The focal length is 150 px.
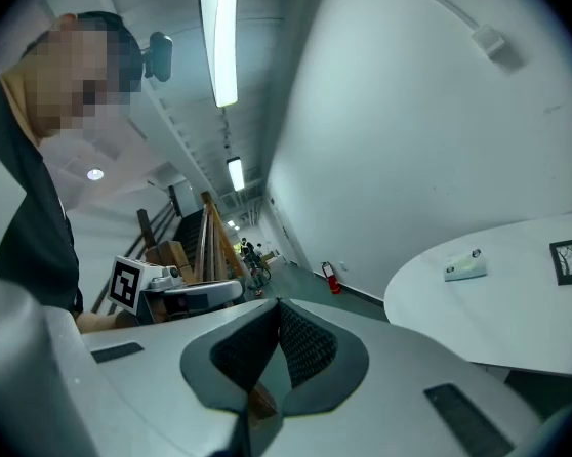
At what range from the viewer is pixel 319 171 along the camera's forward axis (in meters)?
1.342

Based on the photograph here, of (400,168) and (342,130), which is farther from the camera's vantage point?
(342,130)

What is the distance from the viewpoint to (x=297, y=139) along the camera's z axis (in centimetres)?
140.0

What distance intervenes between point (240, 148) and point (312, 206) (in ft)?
4.889

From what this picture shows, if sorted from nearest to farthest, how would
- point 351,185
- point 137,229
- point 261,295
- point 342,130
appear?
point 342,130, point 351,185, point 137,229, point 261,295

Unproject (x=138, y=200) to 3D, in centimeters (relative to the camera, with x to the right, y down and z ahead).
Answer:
(-300.2, -57.4, 241.7)

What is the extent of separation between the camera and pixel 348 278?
1.700m

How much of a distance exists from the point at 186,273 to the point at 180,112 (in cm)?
151.7

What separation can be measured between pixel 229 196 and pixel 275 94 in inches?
99.86

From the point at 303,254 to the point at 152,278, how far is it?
2.870m

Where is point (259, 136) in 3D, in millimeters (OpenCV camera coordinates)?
(-394, -1404, 2148)

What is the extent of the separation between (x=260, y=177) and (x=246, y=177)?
0.312 m

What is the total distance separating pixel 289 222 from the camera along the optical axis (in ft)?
9.540

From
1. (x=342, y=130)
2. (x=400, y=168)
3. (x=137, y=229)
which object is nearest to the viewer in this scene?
(x=400, y=168)

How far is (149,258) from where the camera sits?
0.599 metres

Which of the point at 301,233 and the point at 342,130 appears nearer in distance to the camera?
the point at 342,130

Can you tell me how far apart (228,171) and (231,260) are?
1647mm

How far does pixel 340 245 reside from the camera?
1.559m

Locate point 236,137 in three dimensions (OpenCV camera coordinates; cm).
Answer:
(-69.1, -127.3, 193.0)

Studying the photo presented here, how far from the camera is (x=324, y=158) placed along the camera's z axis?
1.186m

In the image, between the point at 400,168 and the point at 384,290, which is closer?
the point at 400,168

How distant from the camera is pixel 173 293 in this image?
0.567 ft

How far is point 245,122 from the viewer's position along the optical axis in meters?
1.715
